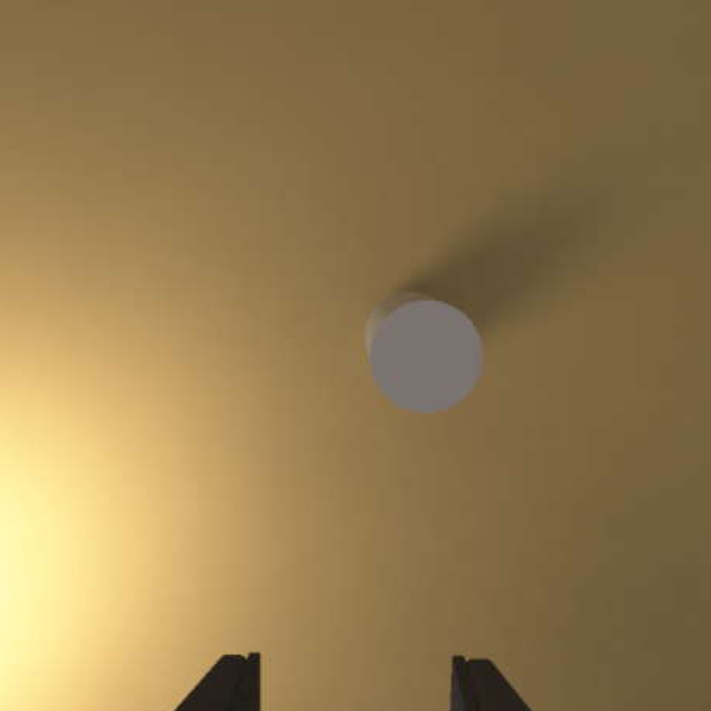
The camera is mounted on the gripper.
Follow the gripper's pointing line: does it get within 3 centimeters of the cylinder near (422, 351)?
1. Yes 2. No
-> 2
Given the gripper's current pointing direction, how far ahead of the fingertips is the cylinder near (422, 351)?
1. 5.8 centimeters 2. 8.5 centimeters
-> 2
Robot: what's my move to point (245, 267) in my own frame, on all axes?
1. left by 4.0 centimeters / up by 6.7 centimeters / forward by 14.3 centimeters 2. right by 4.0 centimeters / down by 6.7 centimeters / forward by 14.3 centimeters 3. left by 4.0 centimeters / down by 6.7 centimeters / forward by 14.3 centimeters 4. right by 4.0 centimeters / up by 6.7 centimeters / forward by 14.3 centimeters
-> 1
